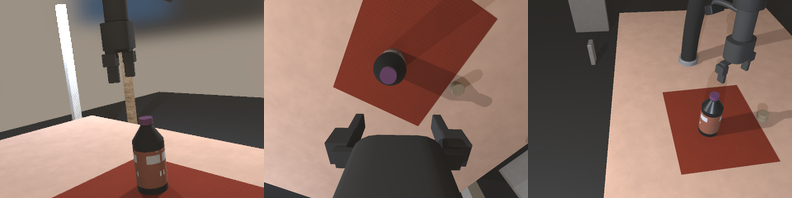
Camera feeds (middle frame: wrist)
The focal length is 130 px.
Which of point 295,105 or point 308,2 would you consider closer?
point 308,2

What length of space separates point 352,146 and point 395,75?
14.4cm

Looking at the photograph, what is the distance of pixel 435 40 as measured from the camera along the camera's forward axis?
35.5 centimetres

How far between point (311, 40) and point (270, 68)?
0.165 meters

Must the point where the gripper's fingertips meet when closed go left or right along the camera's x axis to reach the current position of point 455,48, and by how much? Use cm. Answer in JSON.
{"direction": "right", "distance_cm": 16.1}

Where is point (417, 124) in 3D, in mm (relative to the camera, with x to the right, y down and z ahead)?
(77, 92, 472)

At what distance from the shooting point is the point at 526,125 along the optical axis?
464 mm

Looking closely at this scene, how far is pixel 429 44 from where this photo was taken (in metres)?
0.360

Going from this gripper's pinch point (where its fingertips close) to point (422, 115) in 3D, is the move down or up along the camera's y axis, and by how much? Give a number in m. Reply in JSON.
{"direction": "down", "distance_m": 0.030}

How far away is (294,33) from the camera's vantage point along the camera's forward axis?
1.165ft

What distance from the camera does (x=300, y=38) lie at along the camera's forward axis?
36.0 centimetres

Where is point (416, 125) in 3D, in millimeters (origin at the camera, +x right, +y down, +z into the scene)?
(71, 93, 473)

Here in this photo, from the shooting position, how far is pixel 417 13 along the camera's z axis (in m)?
0.329

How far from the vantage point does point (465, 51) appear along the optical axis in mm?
365

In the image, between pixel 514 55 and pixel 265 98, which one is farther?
pixel 265 98

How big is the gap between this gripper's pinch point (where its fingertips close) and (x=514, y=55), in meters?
0.411

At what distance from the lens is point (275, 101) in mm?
444

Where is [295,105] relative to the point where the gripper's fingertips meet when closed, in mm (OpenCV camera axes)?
(-345, -5, 281)

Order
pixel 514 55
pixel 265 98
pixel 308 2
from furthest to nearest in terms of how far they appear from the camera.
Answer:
pixel 265 98
pixel 514 55
pixel 308 2

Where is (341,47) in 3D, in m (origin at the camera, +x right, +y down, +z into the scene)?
(-0.152, -0.144, 0.368)

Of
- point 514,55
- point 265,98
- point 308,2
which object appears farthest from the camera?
point 265,98

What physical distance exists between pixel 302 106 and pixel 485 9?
0.603 meters

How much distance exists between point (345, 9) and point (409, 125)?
0.388m

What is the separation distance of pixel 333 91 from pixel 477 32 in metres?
0.445

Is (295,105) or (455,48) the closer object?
(455,48)

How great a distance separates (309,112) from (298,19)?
0.282 metres

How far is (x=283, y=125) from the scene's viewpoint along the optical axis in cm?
48.6
